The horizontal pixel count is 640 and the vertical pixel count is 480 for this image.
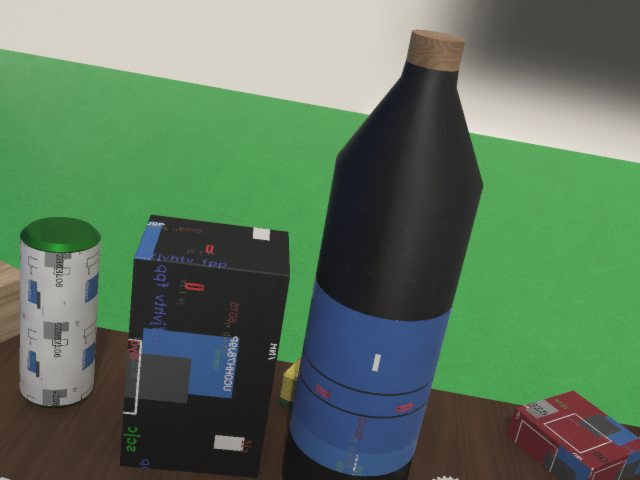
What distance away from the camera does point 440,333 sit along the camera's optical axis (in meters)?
0.47

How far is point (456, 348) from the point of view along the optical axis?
2352 mm

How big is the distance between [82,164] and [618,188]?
9.236ft

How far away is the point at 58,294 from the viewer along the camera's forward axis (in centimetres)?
52.4

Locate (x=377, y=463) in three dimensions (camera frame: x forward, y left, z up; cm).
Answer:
(49.0, -3.7, -14.2)

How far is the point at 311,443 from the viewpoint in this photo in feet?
1.63

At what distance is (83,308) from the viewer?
21.24 inches

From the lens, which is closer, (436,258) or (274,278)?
(436,258)

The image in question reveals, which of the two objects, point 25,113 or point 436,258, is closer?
point 436,258

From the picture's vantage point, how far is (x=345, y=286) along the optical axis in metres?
0.45

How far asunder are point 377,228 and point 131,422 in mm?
217

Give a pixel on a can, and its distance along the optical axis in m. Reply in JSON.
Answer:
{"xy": [58, 310], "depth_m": 0.529}

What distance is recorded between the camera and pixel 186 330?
481 mm

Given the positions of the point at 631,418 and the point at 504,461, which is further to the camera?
the point at 631,418

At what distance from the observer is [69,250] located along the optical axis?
1.686 feet

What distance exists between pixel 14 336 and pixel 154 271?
242 mm

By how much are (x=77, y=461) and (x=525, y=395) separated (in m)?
1.83

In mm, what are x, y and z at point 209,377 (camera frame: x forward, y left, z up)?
(496, 71, -89)
